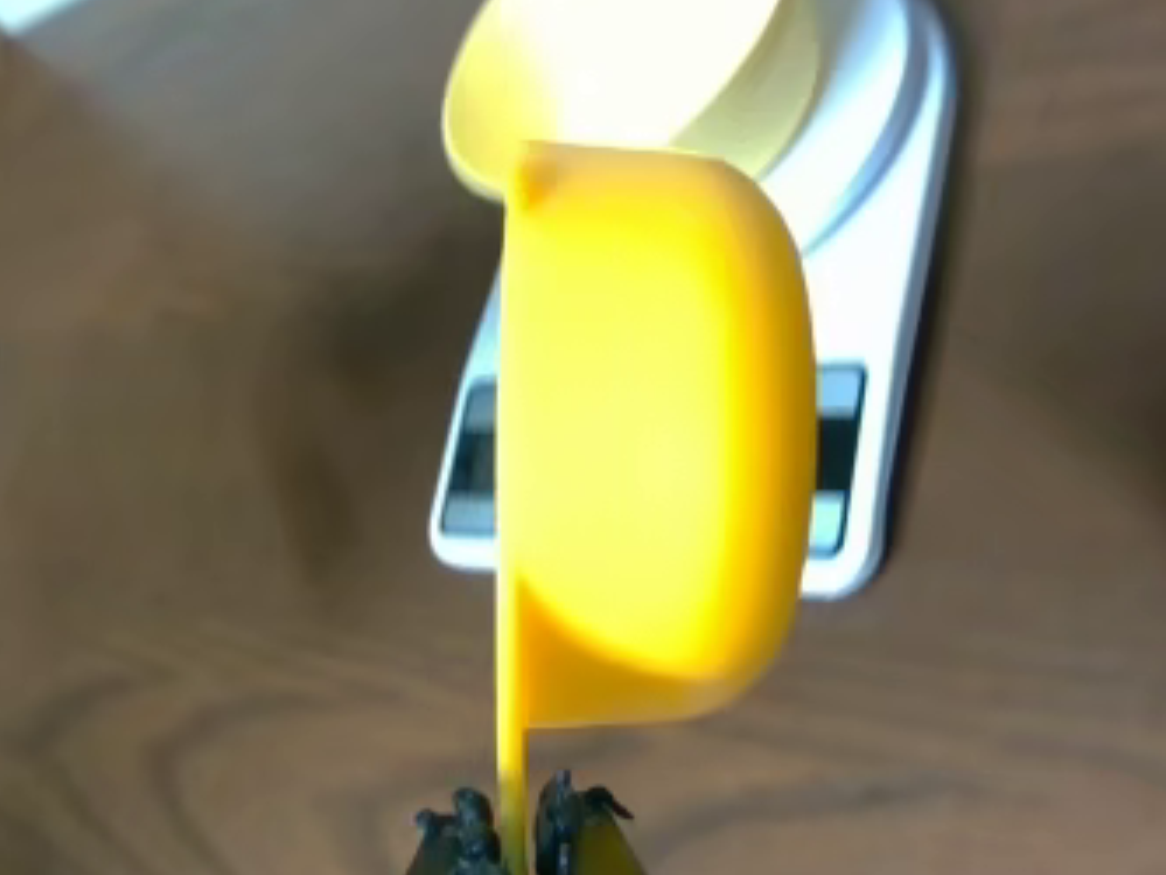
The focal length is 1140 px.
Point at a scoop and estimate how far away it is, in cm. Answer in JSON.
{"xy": [653, 432], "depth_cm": 9.9}
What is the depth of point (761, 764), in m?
0.295
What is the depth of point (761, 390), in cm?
10.0
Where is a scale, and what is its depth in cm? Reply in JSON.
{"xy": [856, 183], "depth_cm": 31.6}
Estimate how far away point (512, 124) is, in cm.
36.8
